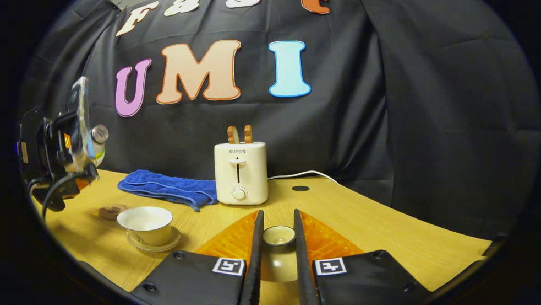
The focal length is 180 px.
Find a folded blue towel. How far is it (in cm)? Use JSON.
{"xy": [167, 189], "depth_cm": 39.8}
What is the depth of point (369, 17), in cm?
69.0
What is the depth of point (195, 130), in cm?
70.4
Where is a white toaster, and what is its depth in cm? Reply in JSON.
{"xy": [238, 171], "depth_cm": 40.3}
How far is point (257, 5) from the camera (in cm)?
71.9
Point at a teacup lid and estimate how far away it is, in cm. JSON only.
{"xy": [279, 257], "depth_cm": 9.3}
